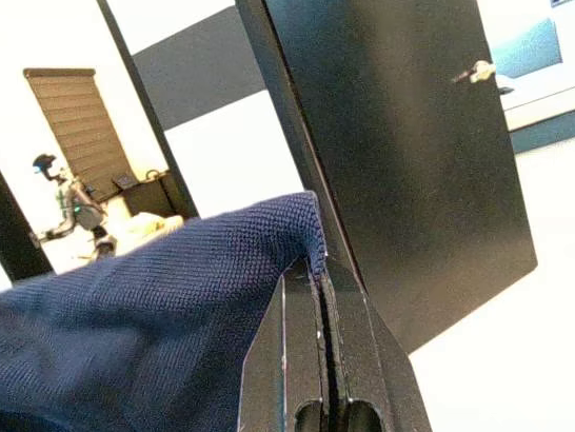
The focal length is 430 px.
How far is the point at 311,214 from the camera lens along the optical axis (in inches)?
3.86

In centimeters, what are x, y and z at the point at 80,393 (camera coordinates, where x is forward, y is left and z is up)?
(10.8, 5.3, -4.6)

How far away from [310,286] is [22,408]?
8.5 cm

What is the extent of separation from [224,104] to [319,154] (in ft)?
0.900

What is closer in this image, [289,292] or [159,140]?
[289,292]

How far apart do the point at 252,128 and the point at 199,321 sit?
3.232ft

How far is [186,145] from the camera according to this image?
3.598ft

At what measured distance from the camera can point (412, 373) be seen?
74mm

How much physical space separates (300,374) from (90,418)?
0.236 ft

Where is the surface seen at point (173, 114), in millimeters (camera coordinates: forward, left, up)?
(1061, 289, 258)

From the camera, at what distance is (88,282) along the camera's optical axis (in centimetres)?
11.6

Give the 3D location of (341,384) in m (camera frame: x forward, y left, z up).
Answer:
(0.067, -0.008, -0.026)

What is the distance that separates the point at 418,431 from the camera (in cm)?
6.5

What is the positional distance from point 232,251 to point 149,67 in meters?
1.042

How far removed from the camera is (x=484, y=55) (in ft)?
4.396

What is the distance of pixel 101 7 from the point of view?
3.245 ft

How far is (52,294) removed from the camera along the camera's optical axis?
4.71 inches

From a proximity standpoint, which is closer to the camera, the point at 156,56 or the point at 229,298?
the point at 229,298

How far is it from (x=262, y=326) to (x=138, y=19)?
3.589 feet

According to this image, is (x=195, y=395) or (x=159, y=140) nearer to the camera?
(x=195, y=395)

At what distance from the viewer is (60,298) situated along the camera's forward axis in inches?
4.64
